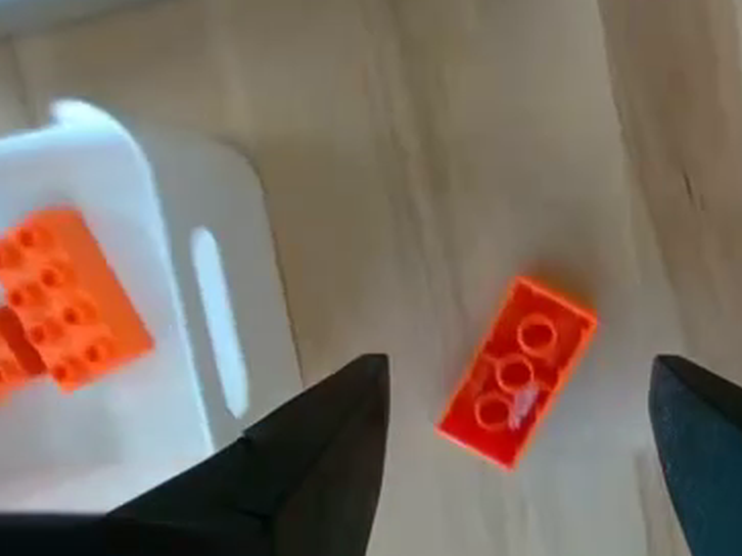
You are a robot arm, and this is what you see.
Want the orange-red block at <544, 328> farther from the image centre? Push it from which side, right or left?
left
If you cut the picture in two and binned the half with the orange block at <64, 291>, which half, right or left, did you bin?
left
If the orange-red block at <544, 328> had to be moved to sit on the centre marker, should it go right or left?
left
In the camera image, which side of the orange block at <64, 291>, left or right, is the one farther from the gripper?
left
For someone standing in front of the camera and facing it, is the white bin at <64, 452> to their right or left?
right
